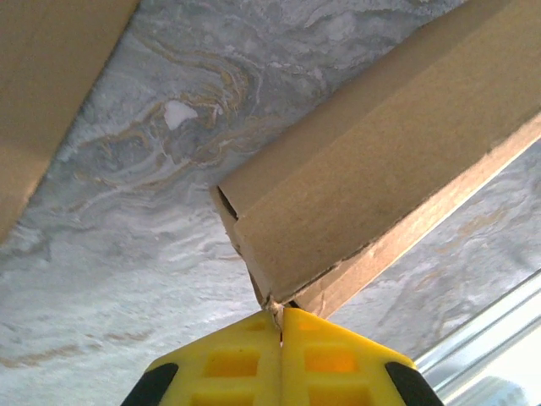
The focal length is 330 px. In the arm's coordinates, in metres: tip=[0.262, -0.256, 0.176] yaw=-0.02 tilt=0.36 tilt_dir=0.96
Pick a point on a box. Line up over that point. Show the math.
Box: pixel (57, 42)
Going straight down, the gripper lands at: (234, 219)
Error right in the image ≈ -0.106 m
Error up in the image ≈ 0.116 m
Image right, in the arm's axes = (cos(yaw), sin(yaw)) = (cos(-0.02), sin(-0.02)) = (1.000, -0.020)
Image up, in the arm's axes = (-sin(yaw), cos(yaw)) = (0.020, 1.000)
Move = error right · image right + error up · image up = -0.106 · (1.000, -0.020) + 0.116 · (0.020, 1.000) = (-0.104, 0.118) m
Target = tip + move = (0.262, -0.256) + (-0.104, 0.118) = (0.158, -0.138) m
Distance to move = √((-0.104)² + 0.118²) = 0.157 m
Lined up before moving (within 0.02 m)? 0.157 ≥ 0.02, so no
